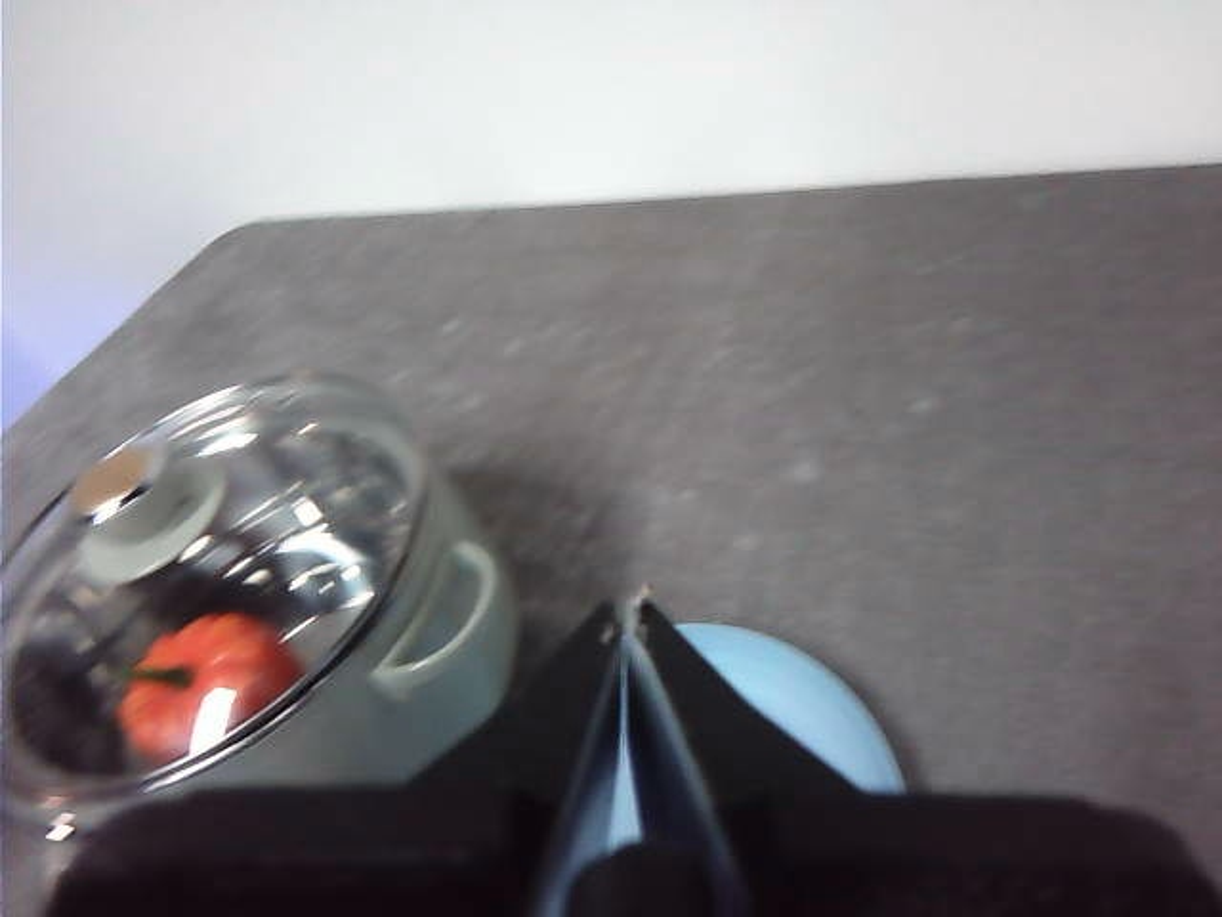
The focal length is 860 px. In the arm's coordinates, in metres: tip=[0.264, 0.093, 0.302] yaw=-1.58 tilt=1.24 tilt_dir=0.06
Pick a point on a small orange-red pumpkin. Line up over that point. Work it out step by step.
Small orange-red pumpkin: pixel (201, 681)
Going straight down, the gripper lands: below the picture
Gap right in the picture ≈ -0.239 m
Gap up in the picture ≈ 0.153 m
Picture right, in the arm's axes = (cos(yaw), sin(yaw)) = (cos(-1.58), sin(-1.58)) = (-0.009, -1.000)
Picture up, in the arm's axes = (-sin(yaw), cos(yaw)) = (1.000, -0.009)
Move = gap right × picture right + gap up × picture up = -0.239 × (-0.009, -1.000) + 0.153 × (1.000, -0.009) = (0.155, 0.238) m
New position = tip + move = (0.264, 0.093) + (0.155, 0.238) = (0.419, 0.331) m
Length of the move = √(0.155² + 0.238²) = 0.284 m
Lined up before moving (within 0.02 m)? 0.284 ≥ 0.02, so no
